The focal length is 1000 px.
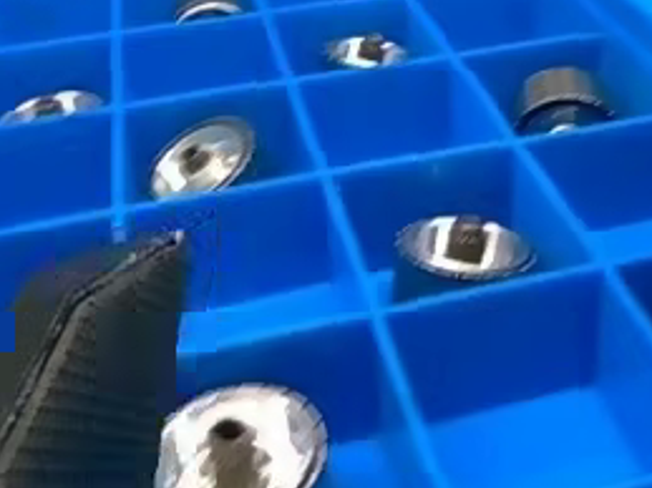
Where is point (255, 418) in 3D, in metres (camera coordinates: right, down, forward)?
(-0.013, 0.035, 0.205)

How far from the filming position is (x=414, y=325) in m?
0.218

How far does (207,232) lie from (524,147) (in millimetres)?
87

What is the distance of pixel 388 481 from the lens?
8.69 inches

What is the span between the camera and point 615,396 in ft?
0.724

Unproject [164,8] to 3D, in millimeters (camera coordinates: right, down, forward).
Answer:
(-63, -92, 388)

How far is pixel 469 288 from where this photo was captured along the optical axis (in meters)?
0.230

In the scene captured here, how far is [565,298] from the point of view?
219 millimetres

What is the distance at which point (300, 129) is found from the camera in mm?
288

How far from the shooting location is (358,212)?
10.38 inches

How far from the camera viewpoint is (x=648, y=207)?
0.907ft

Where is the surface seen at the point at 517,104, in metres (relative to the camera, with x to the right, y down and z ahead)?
(0.059, -0.042, 0.297)

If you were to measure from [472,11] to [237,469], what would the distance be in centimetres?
22.1

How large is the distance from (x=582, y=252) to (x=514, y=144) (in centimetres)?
4.8

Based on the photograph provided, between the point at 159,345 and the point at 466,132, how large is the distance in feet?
0.701

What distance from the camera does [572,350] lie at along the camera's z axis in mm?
227

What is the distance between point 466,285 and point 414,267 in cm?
1.5
